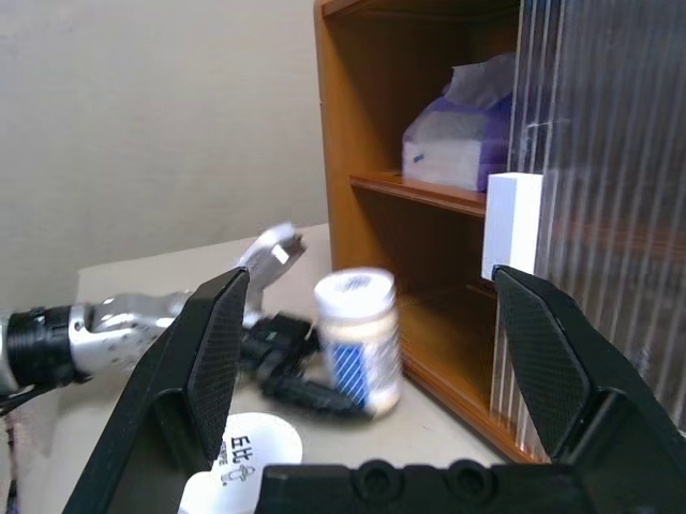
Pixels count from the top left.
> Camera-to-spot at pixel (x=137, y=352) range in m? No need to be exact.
0.31 m.
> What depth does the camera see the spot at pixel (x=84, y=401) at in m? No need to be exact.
0.34 m.
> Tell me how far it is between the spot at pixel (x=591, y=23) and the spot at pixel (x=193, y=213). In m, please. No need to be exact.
0.87 m.
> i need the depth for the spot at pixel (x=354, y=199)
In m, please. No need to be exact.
0.37 m.
